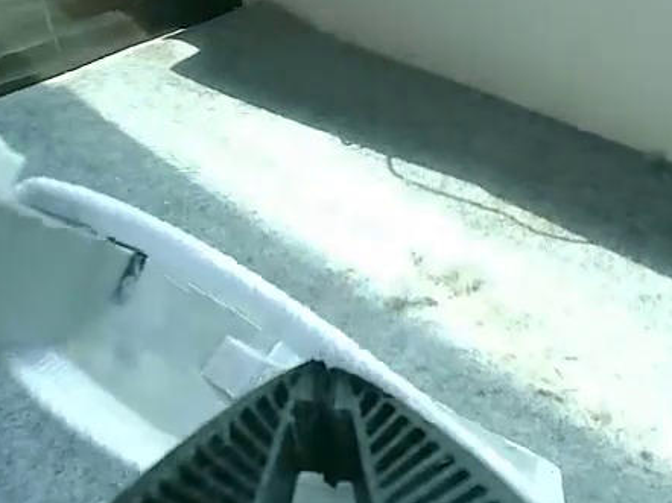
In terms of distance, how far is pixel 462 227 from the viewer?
0.36m

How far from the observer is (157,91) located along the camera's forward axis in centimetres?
47.6

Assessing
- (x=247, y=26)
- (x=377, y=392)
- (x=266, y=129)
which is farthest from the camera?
(x=247, y=26)

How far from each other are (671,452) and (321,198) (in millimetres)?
217

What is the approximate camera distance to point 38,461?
294 mm

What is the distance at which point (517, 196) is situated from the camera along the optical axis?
14.79 inches

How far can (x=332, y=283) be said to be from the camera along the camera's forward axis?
1.128 ft

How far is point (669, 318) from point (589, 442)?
80 millimetres

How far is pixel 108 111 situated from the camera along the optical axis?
18.30 inches

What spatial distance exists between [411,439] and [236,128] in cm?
35.7

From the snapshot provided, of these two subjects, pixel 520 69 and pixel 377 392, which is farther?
pixel 520 69

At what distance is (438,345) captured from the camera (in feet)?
1.02

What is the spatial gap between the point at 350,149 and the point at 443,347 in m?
0.15

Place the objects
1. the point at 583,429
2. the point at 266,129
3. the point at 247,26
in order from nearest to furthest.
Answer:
1. the point at 583,429
2. the point at 266,129
3. the point at 247,26

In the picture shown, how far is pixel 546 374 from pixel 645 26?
0.869ft

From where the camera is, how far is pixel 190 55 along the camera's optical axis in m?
0.51

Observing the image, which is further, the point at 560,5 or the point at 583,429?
the point at 560,5

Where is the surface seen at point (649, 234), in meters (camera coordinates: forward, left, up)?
(0.349, -0.163, 0.009)

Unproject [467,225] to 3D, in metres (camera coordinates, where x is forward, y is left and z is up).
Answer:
(0.364, -0.071, 0.014)

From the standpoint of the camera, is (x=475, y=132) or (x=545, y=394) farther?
(x=475, y=132)

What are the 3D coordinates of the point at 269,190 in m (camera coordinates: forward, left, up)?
(0.396, 0.038, 0.035)

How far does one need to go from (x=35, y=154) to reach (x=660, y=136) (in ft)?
1.33

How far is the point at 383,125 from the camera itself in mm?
431
